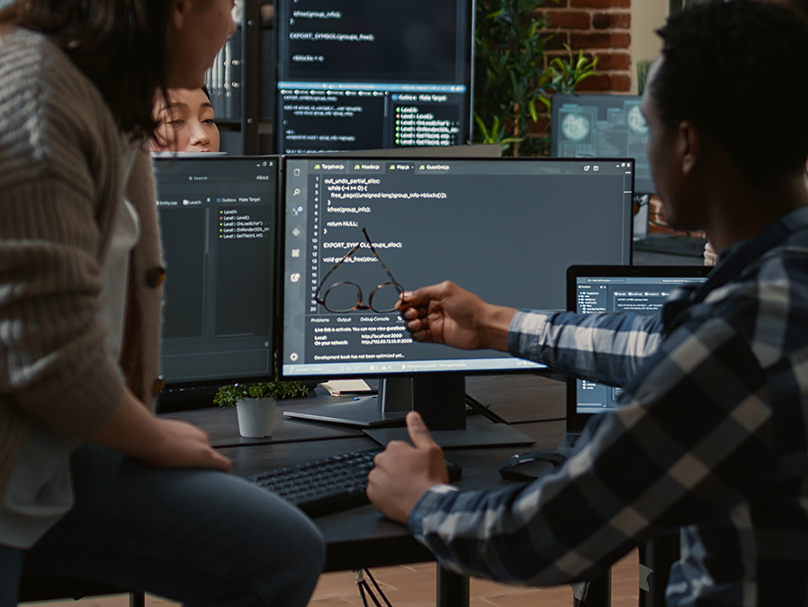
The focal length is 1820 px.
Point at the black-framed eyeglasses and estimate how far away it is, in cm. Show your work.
Position in the image: (354, 292)
Edges: (313, 294), (402, 286)
Span in the image = sqrt((402 - 313)^2 + (294 - 286)^2) = 89 px
Actual span ≈ 14.3 cm
Distance = focal length * actual span / span in the image = 1820 * 14.3 / 89 = 292.4 cm
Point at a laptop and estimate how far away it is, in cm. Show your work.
Position in the image: (614, 299)
Edges: (557, 450), (640, 267)
Span in the image = sqrt((640 - 557)^2 + (450 - 267)^2) = 201 px
Actual span ≈ 32.6 cm
Distance = focal length * actual span / span in the image = 1820 * 32.6 / 201 = 295.2 cm
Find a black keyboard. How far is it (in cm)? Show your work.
Position in the image: (327, 482)
Edges: (251, 482), (460, 468)
Span in the image = sqrt((460 - 251)^2 + (482 - 468)^2) = 209 px
Actual span ≈ 30.3 cm
Distance = focal length * actual span / span in the image = 1820 * 30.3 / 209 = 263.9 cm
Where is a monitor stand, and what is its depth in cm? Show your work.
Position in the image: (431, 408)
Edges: (284, 412), (533, 439)
Span in the image = sqrt((533 - 284)^2 + (439 - 412)^2) = 250 px
Actual span ≈ 41.1 cm
Distance = focal length * actual span / span in the image = 1820 * 41.1 / 250 = 299.2 cm
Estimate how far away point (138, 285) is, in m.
2.415
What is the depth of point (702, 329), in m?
2.054
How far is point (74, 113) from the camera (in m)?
2.131
